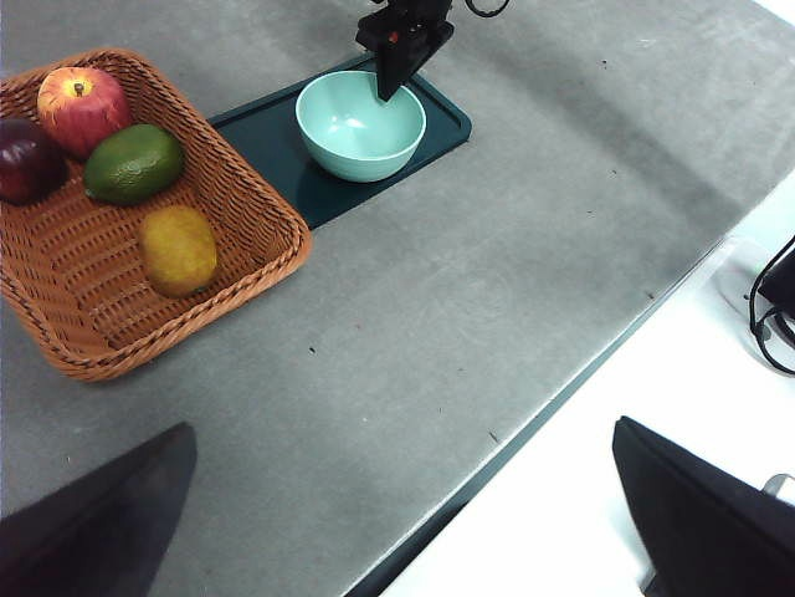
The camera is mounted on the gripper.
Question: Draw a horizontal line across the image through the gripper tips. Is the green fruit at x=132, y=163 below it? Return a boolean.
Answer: false

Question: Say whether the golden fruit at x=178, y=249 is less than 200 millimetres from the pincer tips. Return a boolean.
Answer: false

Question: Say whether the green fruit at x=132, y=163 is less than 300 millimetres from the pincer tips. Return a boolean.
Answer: false

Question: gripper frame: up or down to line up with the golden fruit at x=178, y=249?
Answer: down

